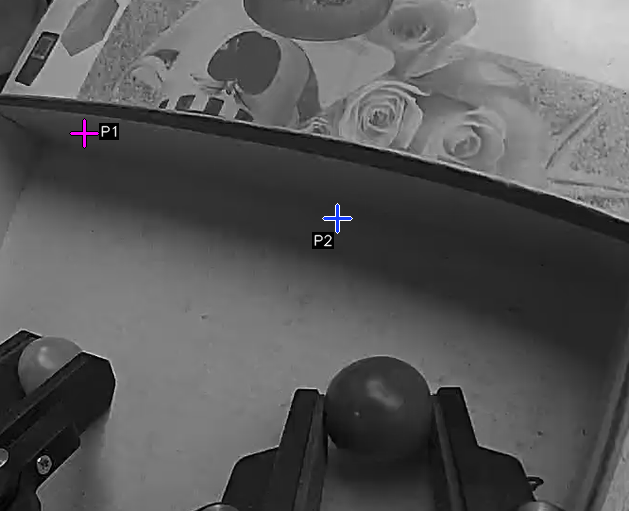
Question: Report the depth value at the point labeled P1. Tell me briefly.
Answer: 0.167 metres from the camera.

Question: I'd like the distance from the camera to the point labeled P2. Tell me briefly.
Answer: The depth is 0.145 metres.

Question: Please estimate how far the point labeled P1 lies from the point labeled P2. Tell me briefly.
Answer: 0.085 metres

